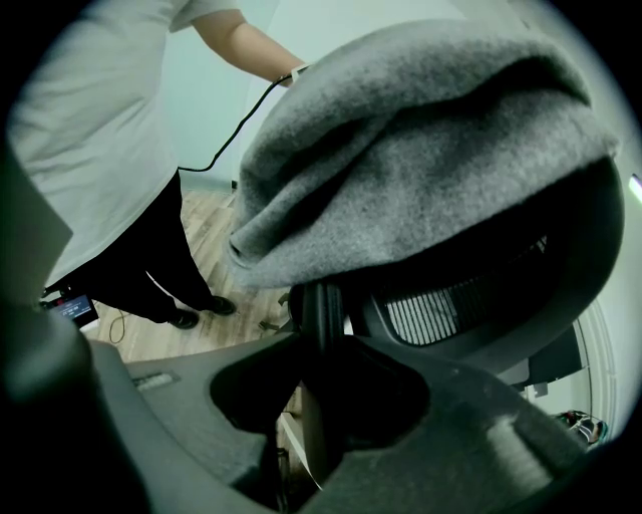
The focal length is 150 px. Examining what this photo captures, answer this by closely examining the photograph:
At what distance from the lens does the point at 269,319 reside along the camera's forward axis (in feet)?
3.38

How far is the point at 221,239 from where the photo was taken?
123.9cm

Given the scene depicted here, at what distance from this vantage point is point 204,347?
29.82 inches

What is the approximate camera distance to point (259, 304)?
41.97 inches

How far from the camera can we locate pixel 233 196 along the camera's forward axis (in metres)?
1.60

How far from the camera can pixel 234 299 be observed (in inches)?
39.90

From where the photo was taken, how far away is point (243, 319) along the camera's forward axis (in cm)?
96.4

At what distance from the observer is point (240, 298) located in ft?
3.40
